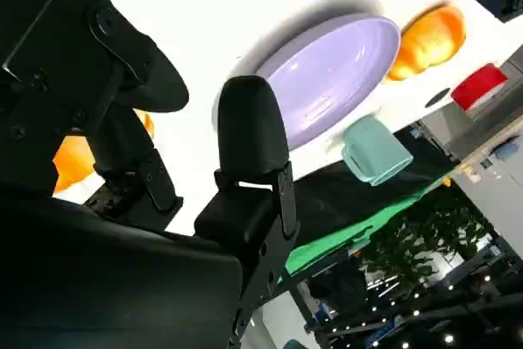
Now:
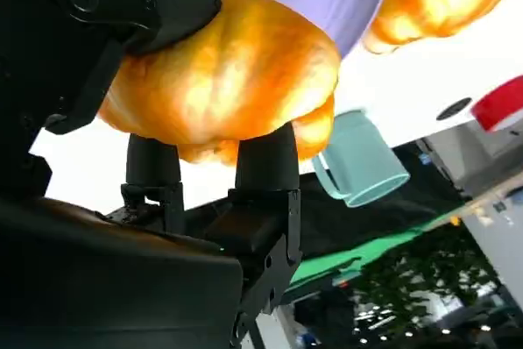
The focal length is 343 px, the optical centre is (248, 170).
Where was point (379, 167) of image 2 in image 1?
[390, 153]
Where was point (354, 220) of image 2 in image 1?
[364, 195]
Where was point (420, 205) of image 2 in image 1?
[417, 174]
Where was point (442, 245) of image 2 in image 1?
[438, 206]
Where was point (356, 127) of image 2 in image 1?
[371, 128]
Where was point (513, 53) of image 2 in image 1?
[476, 56]
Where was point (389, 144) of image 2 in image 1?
[392, 131]
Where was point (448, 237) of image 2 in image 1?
[442, 198]
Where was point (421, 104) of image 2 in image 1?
[414, 101]
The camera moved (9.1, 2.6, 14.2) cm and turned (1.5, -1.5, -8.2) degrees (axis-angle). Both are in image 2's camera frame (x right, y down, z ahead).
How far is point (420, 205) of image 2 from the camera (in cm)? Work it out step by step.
In image 1: (417, 174)
Lens distortion: small
With the camera's turn undone = (417, 174) rotated by (-1.5, 1.5, 8.2) degrees = (426, 208)
Parallax in x = 426 - 420 = 6 px, too small to triangulate
Depth by eye ≈ 90.5 cm
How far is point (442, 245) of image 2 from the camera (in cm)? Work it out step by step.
In image 1: (438, 206)
Lens distortion: small
With the camera's turn undone = (438, 206) rotated by (-1.5, 1.5, 8.2) degrees = (443, 244)
Parallax in x = 443 - 442 = 1 px, too small to triangulate
Depth by eye ≈ 213.3 cm
